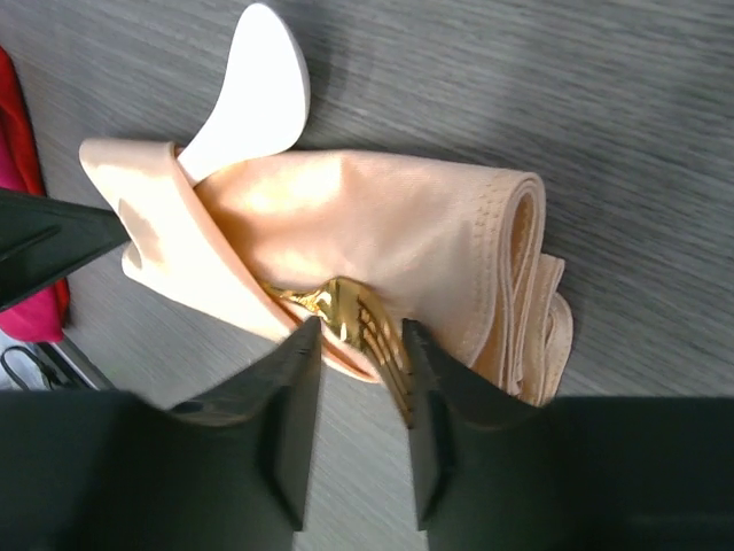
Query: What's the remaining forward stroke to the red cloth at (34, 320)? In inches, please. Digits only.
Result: 5.5
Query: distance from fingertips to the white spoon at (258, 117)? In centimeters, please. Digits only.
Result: 8.2
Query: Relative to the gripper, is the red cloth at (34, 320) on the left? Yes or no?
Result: Yes.
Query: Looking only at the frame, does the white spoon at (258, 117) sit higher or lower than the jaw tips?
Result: Higher.
